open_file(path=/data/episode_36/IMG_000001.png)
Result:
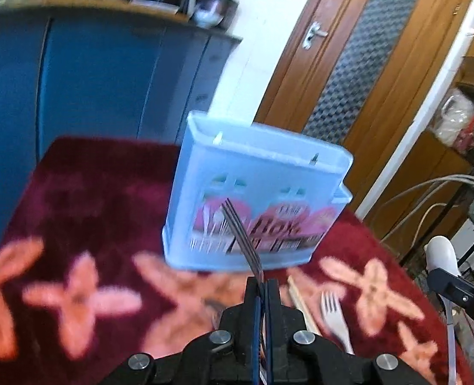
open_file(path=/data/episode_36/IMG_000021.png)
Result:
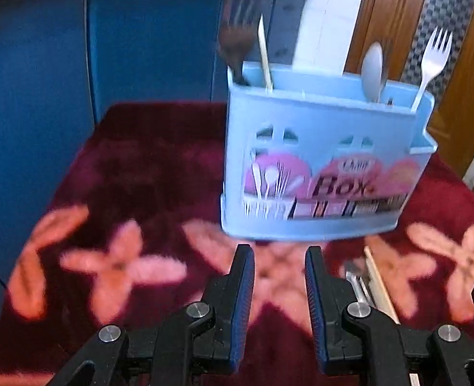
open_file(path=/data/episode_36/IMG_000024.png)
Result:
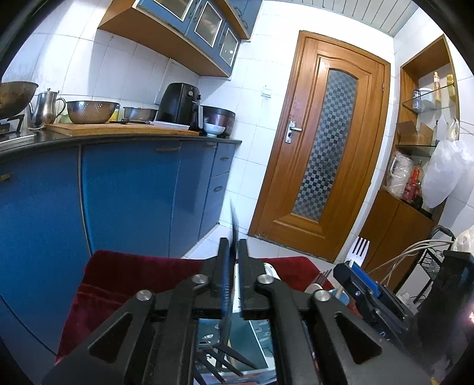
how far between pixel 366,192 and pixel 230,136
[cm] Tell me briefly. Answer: Estimated: 124.0 cm.
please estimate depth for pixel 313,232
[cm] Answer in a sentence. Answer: I'd say 145.5 cm.
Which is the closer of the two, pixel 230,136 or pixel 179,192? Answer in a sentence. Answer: Pixel 179,192 is closer.
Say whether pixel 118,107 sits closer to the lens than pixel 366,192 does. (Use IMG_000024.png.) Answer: yes
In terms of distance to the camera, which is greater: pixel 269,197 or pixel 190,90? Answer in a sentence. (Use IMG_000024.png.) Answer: Pixel 269,197 is more distant.
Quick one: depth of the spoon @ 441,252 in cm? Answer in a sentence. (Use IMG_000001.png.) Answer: I'd say 16.7 cm.
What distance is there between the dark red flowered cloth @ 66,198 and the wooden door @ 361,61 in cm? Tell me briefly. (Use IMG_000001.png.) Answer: Around 155.3 cm, point to point.
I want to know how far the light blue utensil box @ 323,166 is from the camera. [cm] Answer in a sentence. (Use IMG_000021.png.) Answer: That's 21.6 cm.
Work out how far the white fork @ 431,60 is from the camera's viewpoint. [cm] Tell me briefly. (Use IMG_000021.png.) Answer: About 22.6 cm from the camera.
